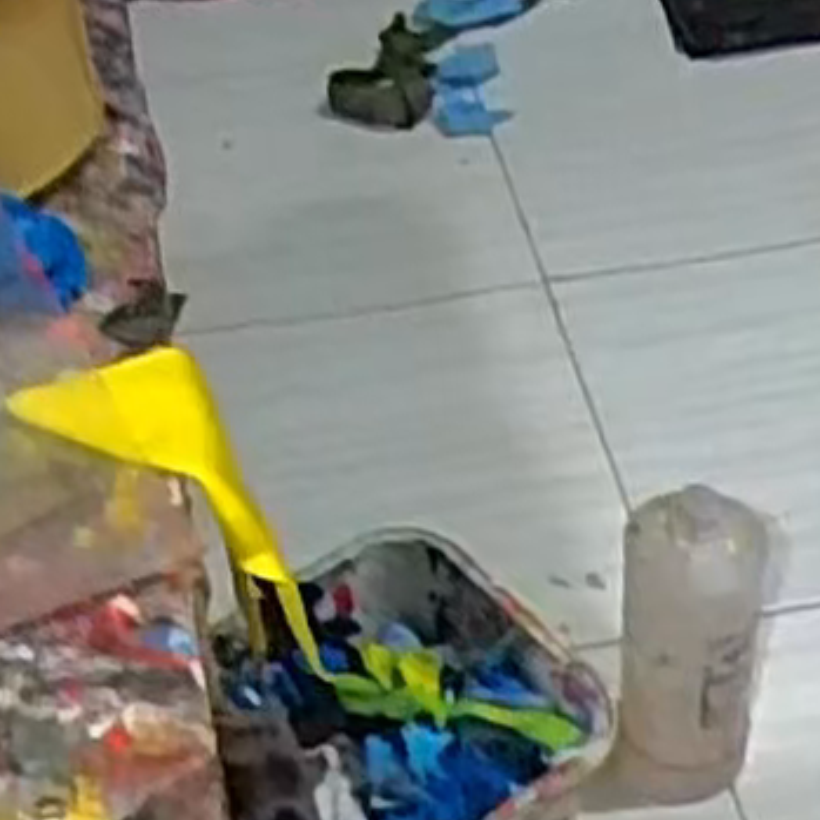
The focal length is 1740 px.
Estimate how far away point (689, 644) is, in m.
1.02
